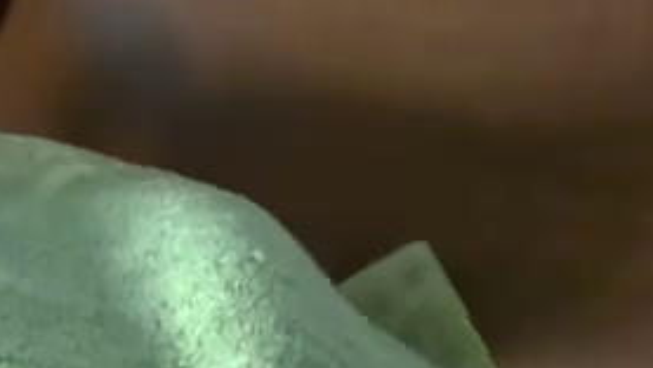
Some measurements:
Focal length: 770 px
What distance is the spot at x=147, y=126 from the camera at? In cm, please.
42
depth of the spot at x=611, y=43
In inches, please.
13
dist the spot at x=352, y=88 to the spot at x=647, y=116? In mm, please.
128
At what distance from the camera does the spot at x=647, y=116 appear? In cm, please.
30
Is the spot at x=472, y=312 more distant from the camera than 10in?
Yes.
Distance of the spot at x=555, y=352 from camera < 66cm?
Yes.
